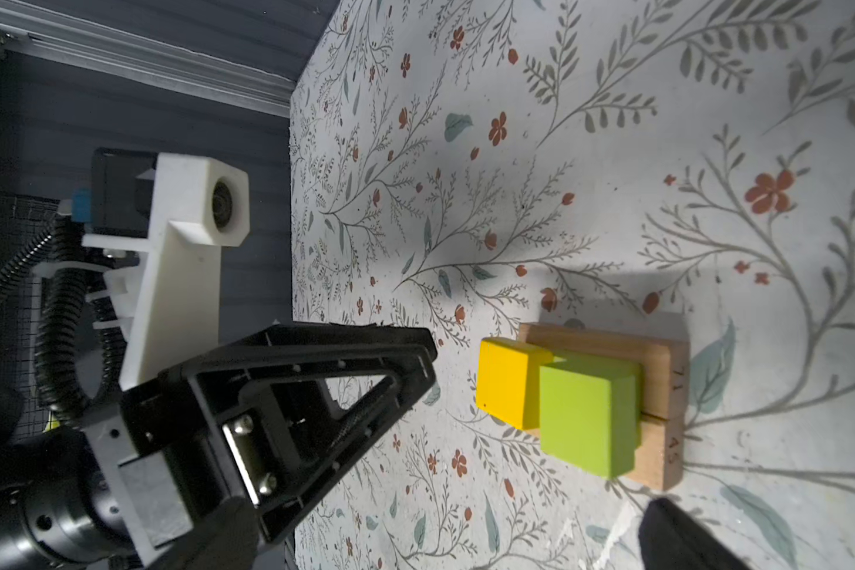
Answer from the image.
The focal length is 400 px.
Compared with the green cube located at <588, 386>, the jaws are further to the left in the image.
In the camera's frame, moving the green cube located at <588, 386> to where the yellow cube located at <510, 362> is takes 2.1 centimetres to the left, 0.3 centimetres up and 3.1 centimetres forward.
